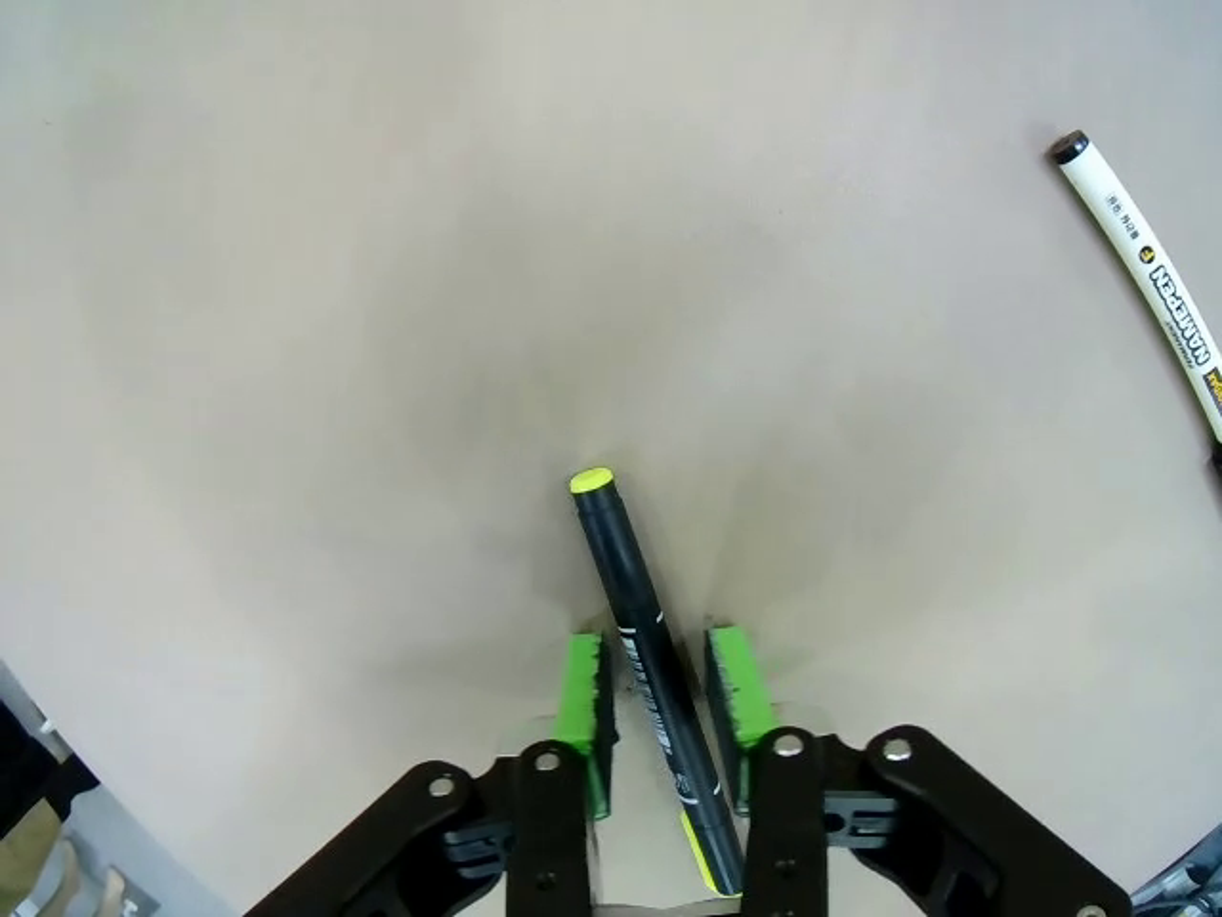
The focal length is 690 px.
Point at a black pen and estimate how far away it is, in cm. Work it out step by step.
Location: (636, 612)
Edge pixels: (640, 689), (685, 673)
Apparent size = √((685 - 640)² + (689 - 673)²) = 48 px
Real size ≈ 1.1 cm
Distance = focal length · real size / apparent size = 690 · 1.1 / 48 = 15.8 cm
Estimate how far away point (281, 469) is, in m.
0.154
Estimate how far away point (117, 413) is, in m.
0.154
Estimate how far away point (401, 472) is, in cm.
15.1
